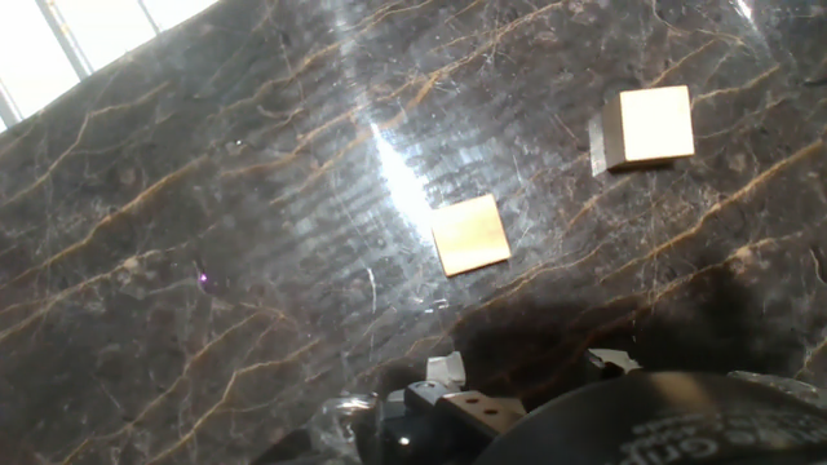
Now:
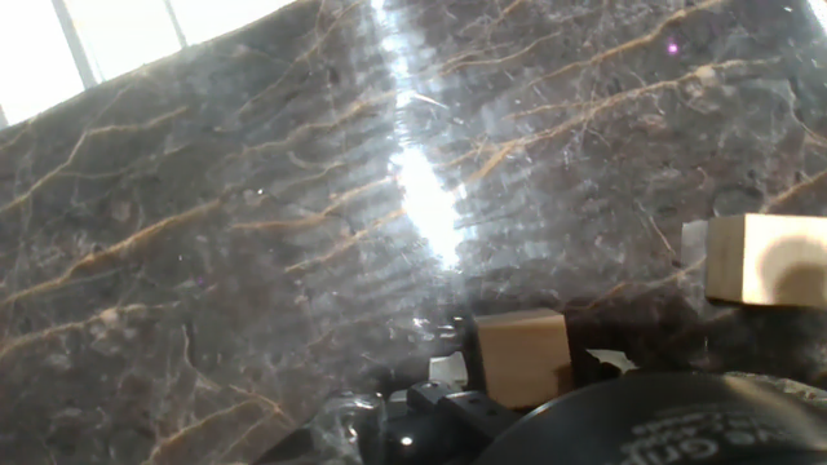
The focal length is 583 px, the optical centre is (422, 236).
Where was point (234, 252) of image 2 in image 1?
[226, 195]
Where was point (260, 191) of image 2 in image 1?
[239, 142]
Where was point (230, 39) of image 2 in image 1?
[197, 21]
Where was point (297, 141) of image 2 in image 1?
[263, 96]
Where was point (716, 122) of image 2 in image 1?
[597, 30]
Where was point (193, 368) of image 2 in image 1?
[207, 294]
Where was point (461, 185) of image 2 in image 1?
[402, 112]
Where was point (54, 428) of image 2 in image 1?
[100, 361]
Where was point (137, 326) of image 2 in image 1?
[156, 268]
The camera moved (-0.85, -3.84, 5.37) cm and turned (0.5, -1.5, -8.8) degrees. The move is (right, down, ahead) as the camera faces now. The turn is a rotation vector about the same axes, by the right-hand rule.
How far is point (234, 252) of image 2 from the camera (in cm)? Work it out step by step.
Match in image 1: (226, 195)
Lens distortion: small
With the camera's turn undone = (226, 195) rotated by (-0.5, 1.5, 8.8) degrees = (251, 172)
Shift in y = 172 − 252 = -80 px
Pixels from centre = 172 − 236 = -64 px
Depth = (focal length × move down − pixels from centre × move ahead) ÷ shift = (583 × (-3.84) − (-64) × 5.37) ÷ (-80) = (-2238.72 − (-343.68)) ÷ (-80) = -1895.04 ÷ (-80) = 23.7 cm
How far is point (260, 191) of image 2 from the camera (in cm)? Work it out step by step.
Match in image 1: (239, 142)
Lens distortion: small
With the camera's turn undone = (239, 142) rotated by (-0.5, 1.5, 8.8) degrees = (272, 122)
Shift in y = 122 − 191 = -69 px
Pixels from centre = 122 − 236 = -114 px
Depth = (focal length × move down − pixels from centre × move ahead) ÷ shift = (583 × (-3.84) − (-114) × 5.37) ÷ (-69) = (-2238.72 − (-612.18)) ÷ (-69) = -1626.54 ÷ (-69) = 23.6 cm
